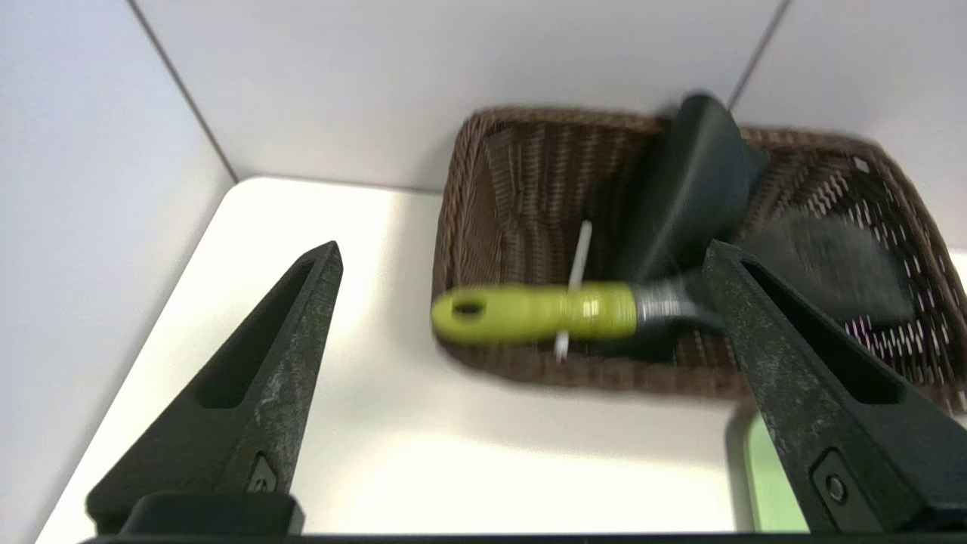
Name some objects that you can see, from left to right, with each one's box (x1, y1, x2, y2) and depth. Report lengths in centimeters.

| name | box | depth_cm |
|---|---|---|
| green plastic object | [431, 283, 638, 345] | 24.5 |
| brown wicker basket | [433, 108, 967, 412] | 38.3 |
| white stick | [555, 221, 592, 362] | 37.8 |
| green plastic object | [745, 414, 809, 533] | 29.6 |

